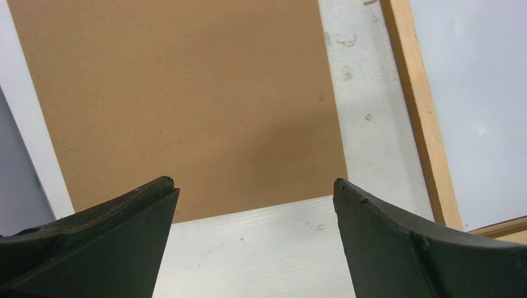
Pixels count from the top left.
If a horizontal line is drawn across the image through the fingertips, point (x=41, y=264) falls below it.
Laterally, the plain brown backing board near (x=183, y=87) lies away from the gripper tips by 7.7 cm to the left.
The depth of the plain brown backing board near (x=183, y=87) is 27.4 cm.
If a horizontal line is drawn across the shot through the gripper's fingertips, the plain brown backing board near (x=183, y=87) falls above it.
